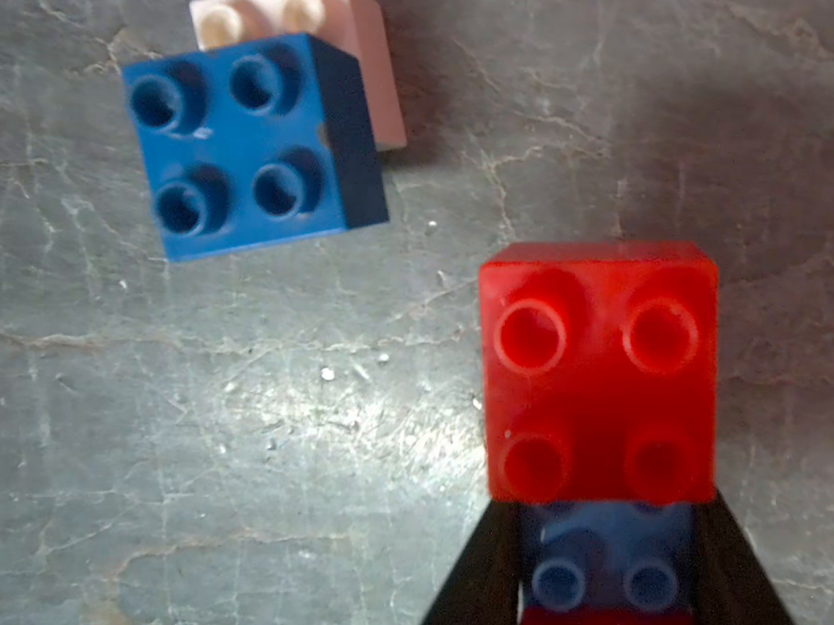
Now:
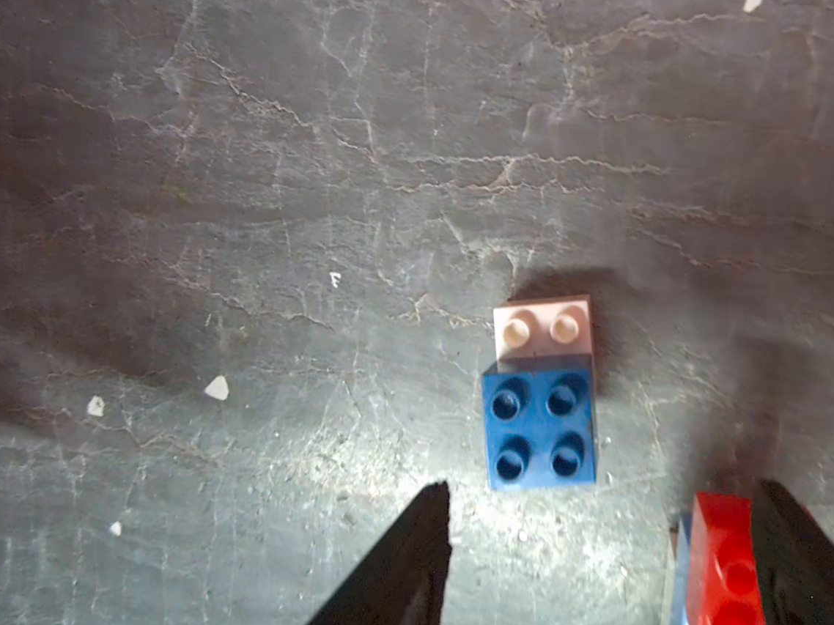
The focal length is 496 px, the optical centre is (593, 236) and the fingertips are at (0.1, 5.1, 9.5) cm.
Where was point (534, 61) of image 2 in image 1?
out of view
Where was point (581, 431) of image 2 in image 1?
[312, 146]
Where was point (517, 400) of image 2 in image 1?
[177, 92]
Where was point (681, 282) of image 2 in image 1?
out of view
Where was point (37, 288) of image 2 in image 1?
out of view
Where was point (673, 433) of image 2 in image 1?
[528, 204]
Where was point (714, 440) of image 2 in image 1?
[588, 208]
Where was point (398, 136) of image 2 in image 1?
out of view
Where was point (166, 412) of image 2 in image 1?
out of view
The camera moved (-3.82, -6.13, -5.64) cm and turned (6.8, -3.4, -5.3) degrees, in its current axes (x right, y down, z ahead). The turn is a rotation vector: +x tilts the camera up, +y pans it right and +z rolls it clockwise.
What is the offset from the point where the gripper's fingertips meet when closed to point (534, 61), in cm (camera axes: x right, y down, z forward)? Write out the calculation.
Match in image 1: out of view, so can't triangulate
Estimated depth ~ 18.6 cm
Right of the camera ~ -2.2 cm
Down from the camera ~ -6.1 cm
From the fingertips = (right, down, depth) - fingertips = (-2.2, -6.1, 18.6) - (0.1, 5.1, 9.5) = (-2.3, -11.2, 9.1) cm
Between the fingers? no
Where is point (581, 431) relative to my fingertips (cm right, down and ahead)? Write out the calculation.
Match in image 1: (312, 146)
Lens distortion: small
With the camera's turn undone = (312, 146) rotated by (-6.8, 3.4, 5.3) degrees = (360, 185)
Disparity in y = 185 - 431 = -246 px
Pixels from centre = 185 - 236 = -51 px
Depth = (focal length * move down - pixels from centre * move ahead) / disparity = (496 * (-6.13) - (-51) * (-5.64)) / (-246) = (-3040.48 - 287.64) / (-246) = -3328.12 / (-246) = 13.5 cm
Right of the camera ~ -0.3 cm
Down from the camera ~ 5.0 cm
From the fingertips = (right, down, depth) - fingertips = (-0.3, 5.0, 13.5) - (0.1, 5.1, 9.5) = (-0.4, -0.1, 4.0) cm
Between the fingers? no
